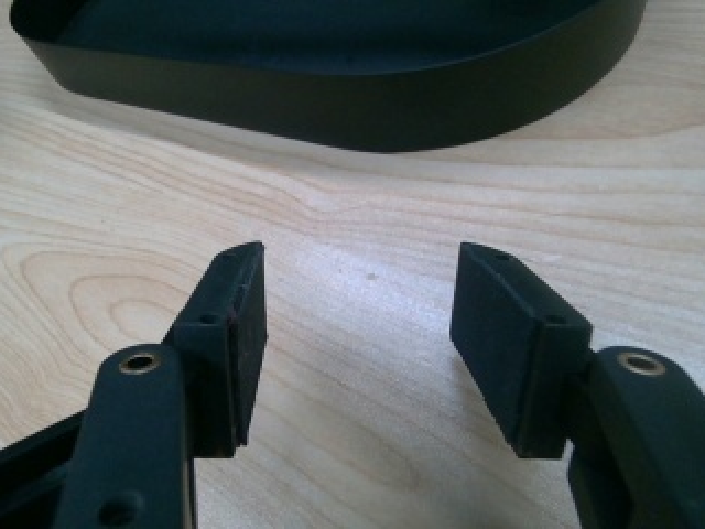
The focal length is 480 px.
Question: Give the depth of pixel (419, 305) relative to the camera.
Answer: about 12.4 cm

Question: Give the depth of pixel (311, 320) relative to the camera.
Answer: about 12.8 cm

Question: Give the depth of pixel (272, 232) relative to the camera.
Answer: about 14.8 cm

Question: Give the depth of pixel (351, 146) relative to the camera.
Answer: about 15.8 cm

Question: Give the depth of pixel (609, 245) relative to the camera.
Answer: about 12.3 cm

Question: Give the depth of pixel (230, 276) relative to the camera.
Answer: about 8.7 cm

